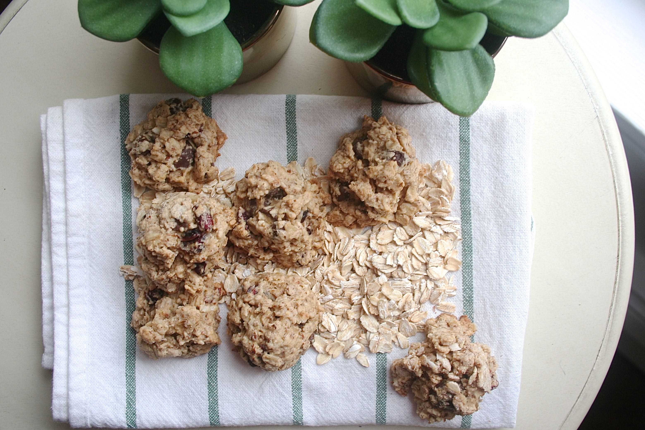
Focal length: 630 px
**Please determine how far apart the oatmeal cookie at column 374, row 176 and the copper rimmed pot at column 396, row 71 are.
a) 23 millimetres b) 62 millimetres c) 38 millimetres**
b

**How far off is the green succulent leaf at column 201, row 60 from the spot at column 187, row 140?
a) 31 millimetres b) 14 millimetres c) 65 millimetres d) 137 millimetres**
c

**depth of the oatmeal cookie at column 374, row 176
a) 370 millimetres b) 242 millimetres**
a

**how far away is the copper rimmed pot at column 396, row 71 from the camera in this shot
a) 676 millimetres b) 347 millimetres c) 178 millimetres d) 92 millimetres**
b

